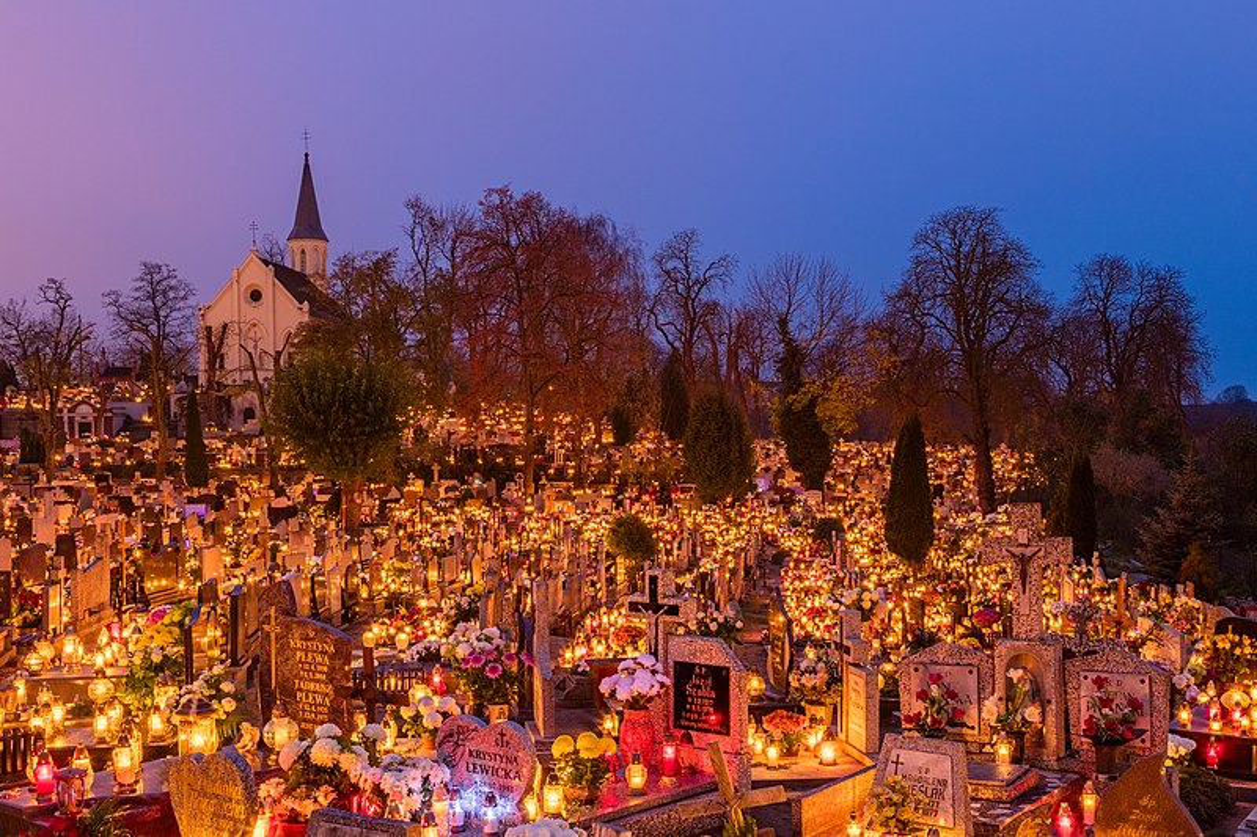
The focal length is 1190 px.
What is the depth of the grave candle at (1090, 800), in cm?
977.3
